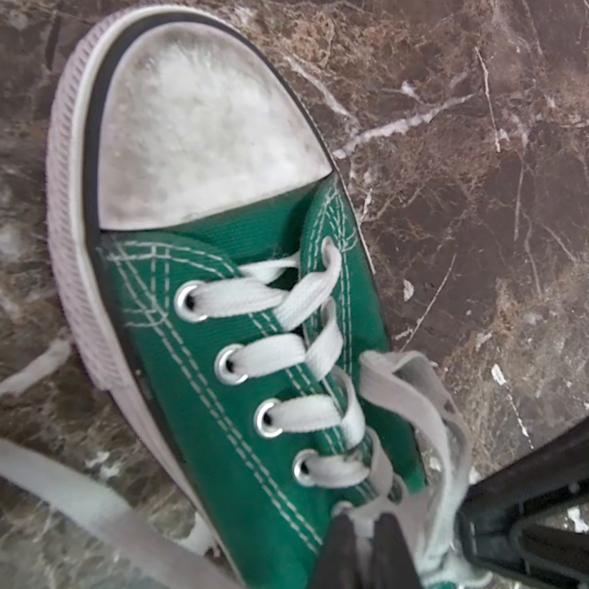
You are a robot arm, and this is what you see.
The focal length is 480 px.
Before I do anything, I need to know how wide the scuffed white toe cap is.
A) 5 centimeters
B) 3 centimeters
A)
